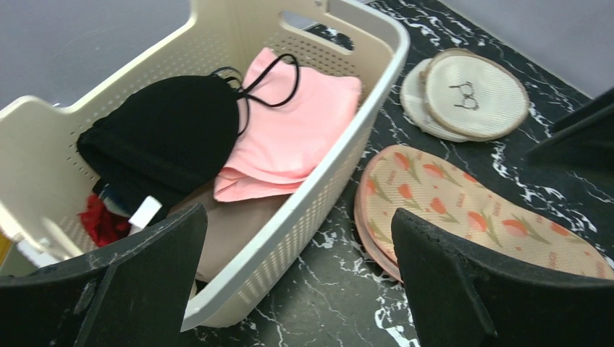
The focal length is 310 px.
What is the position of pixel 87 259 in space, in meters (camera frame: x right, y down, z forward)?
(-0.058, 0.022, 0.083)

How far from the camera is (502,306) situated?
66mm

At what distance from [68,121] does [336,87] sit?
27.8cm

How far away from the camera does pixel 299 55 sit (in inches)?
17.21

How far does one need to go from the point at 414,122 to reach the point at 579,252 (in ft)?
0.873

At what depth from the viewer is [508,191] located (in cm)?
44.1

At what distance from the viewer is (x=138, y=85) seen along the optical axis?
1.195 ft

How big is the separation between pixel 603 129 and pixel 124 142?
36.8 cm

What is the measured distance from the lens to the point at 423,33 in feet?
2.034

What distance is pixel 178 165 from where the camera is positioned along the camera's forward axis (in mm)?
286

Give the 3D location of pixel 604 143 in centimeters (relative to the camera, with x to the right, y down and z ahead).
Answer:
(20.1, -2.2, 20.5)

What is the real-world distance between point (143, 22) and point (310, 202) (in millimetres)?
432

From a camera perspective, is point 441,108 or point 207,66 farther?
point 441,108

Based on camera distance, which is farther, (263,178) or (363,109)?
(263,178)

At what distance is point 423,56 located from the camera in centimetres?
58.5

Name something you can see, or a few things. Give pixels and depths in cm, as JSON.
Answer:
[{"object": "pink garment", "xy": [289, 138], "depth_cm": 33.2}, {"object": "red cloth", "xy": [101, 220], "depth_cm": 34.6}, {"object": "bra", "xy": [166, 130], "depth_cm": 29.4}]

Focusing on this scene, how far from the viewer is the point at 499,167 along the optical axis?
0.461 meters

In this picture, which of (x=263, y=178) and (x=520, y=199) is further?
(x=520, y=199)
